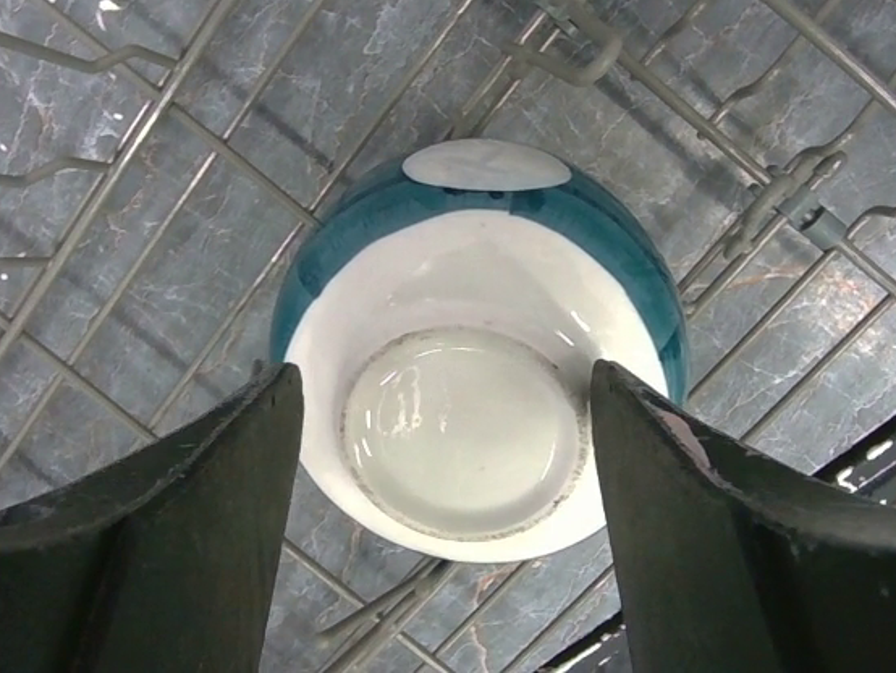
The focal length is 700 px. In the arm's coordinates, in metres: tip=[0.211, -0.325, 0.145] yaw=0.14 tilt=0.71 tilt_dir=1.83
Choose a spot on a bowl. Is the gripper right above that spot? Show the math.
Bowl: at (477, 277)
Going straight down, the gripper lands at: (443, 374)
Offset right in the picture ≈ 0.007 m
Offset up in the picture ≈ 0.020 m
Picture right, in the arm's axes = (cos(yaw), sin(yaw)) = (cos(0.14), sin(0.14)) = (0.990, 0.140)
Picture up, in the arm's axes = (-sin(yaw), cos(yaw)) = (-0.140, 0.990)
Move = offset right * picture right + offset up * picture up = 0.007 * (0.990, 0.140) + 0.020 * (-0.140, 0.990) = (0.004, 0.021) m
Goal = tip + move = (0.211, -0.325) + (0.004, 0.021) = (0.215, -0.304) m
Distance to move = sqrt(0.004^2 + 0.021^2) = 0.021 m
Lined up (within 0.02 m)? 0.021 >= 0.02, so no
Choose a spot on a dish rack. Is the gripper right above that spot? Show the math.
Dish rack: at (86, 81)
Going straight down, the gripper lands at: (443, 374)
Offset right in the picture ≈ -0.159 m
Offset up in the picture ≈ 0.078 m
Picture right, in the arm's axes = (cos(yaw), sin(yaw)) = (cos(0.14), sin(0.14)) = (0.990, 0.140)
Picture up, in the arm's axes = (-sin(yaw), cos(yaw)) = (-0.140, 0.990)
Move = offset right * picture right + offset up * picture up = -0.159 * (0.990, 0.140) + 0.078 * (-0.140, 0.990) = (-0.168, 0.055) m
Goal = tip + move = (0.211, -0.325) + (-0.168, 0.055) = (0.043, -0.270) m
Distance to move = sqrt((-0.168)^2 + 0.055^2) = 0.177 m
Lined up (within 0.02 m)? 0.177 >= 0.02, so no
